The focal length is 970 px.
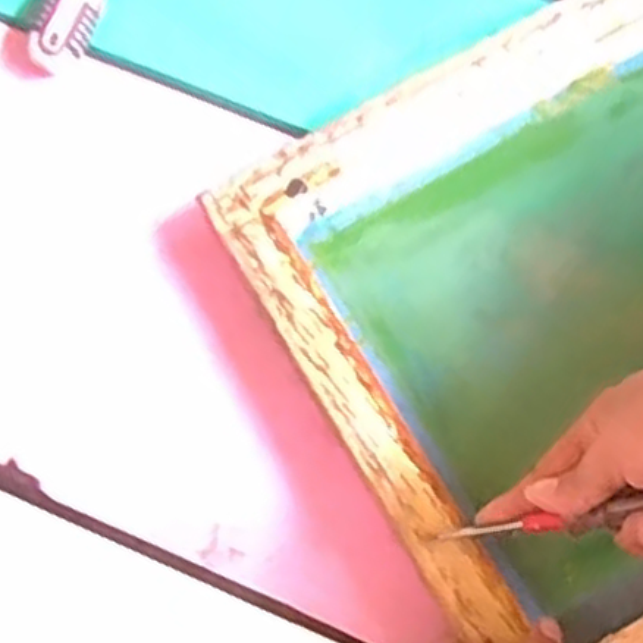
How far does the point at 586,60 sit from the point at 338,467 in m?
0.30

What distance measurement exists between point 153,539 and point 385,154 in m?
0.27

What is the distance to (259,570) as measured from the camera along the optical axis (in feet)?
1.77

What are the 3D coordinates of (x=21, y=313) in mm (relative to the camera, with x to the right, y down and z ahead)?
(-180, 0, 632)

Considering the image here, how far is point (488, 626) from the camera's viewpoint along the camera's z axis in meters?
0.48

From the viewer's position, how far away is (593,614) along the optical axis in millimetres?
506

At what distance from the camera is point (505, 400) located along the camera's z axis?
57.3cm

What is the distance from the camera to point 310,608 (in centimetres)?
52.8

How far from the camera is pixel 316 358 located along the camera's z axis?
55.5 cm

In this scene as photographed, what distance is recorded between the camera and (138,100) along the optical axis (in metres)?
0.68

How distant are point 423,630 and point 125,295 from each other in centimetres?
27.7

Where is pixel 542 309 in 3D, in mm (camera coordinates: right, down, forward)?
(135, -7, 593)

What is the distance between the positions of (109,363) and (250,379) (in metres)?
0.09

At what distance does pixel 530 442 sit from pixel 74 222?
1.038ft

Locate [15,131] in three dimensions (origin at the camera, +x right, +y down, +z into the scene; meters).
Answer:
(-0.189, -0.113, 0.678)

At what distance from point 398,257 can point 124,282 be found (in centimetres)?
17.2

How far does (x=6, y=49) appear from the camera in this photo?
0.69 m

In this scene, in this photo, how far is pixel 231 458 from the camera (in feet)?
1.90
